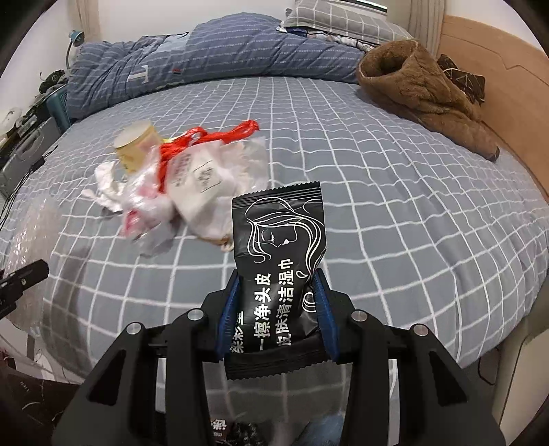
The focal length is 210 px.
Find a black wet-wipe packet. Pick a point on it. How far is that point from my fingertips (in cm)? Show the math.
Where the fingertips would meet: at (281, 282), depth ≈ 12.9 cm
Black wet-wipe packet: at (277, 225), depth ≈ 12.8 cm
Ahead = object depth - fingertip depth = 12.8 - 12.9 = -0.1 cm
Right of the fingertips ≈ -0.2 cm
Down from the fingertips ≈ -3.6 cm
Straight-line distance = √(ahead² + right² + down²) = √((-0.1)² + (-0.2)² + (-3.6)²) = 3.6 cm
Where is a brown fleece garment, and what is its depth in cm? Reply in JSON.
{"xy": [399, 73], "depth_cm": 38.3}
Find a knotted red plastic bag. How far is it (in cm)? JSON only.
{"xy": [195, 135], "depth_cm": 23.1}
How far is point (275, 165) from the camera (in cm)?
27.3
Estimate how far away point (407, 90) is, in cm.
38.4
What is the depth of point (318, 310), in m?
0.09
